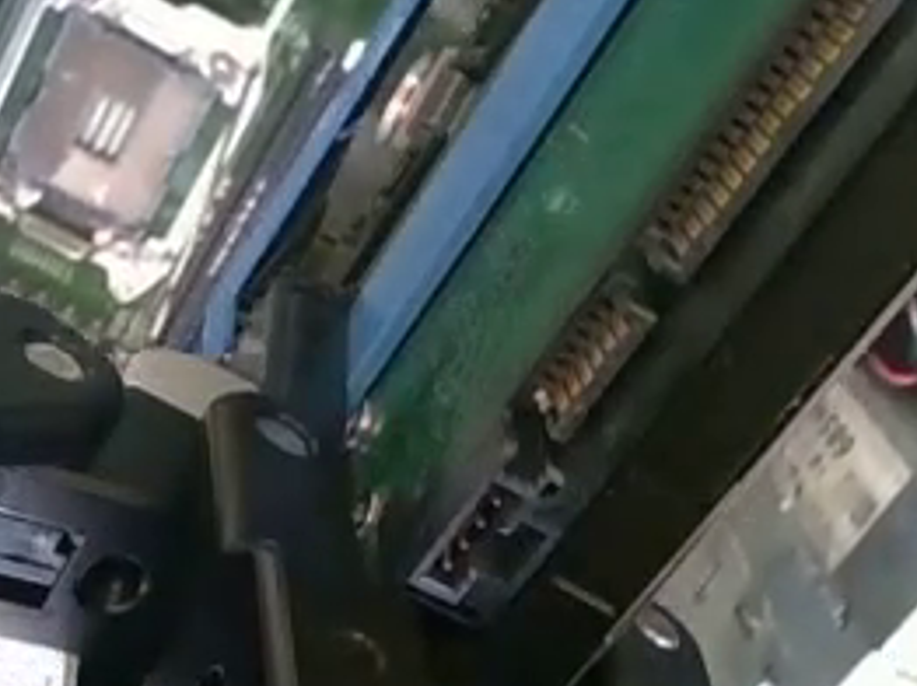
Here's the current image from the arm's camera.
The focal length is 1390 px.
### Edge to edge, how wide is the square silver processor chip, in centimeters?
Somewhere near 5.0 centimeters.

